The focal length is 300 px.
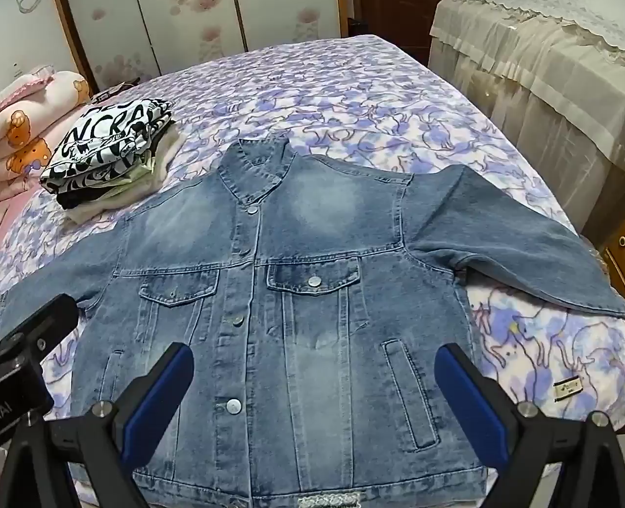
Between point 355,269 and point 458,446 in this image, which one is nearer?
point 458,446

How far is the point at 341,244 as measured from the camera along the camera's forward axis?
420mm

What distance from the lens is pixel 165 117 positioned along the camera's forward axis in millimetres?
608

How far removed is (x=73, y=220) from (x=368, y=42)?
136.1cm

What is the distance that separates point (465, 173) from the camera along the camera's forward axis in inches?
15.83

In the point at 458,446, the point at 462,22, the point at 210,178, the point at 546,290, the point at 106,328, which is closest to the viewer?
the point at 458,446

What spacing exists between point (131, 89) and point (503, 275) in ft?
6.14

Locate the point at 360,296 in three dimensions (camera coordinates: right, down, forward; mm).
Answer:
(59, 53, 367)

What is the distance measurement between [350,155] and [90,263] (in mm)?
527

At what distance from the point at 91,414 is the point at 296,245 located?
373 millimetres

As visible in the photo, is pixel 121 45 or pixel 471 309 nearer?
pixel 471 309

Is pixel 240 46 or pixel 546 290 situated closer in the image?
pixel 546 290

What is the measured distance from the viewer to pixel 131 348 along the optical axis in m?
0.34

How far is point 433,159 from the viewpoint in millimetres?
502

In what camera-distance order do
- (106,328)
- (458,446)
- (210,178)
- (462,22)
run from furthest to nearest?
(462,22) > (210,178) > (106,328) > (458,446)

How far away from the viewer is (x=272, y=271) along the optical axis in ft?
1.32

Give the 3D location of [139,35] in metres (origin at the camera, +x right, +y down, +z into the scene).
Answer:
(-1.292, -1.643, 1.524)

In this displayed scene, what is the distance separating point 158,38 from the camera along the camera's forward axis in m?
1.58

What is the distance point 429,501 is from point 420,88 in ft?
2.98

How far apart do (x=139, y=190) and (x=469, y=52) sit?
156.3cm

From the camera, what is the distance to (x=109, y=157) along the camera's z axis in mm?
482

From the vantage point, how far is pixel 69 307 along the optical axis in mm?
112

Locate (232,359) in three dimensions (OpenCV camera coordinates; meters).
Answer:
(-0.092, 0.121, 0.323)
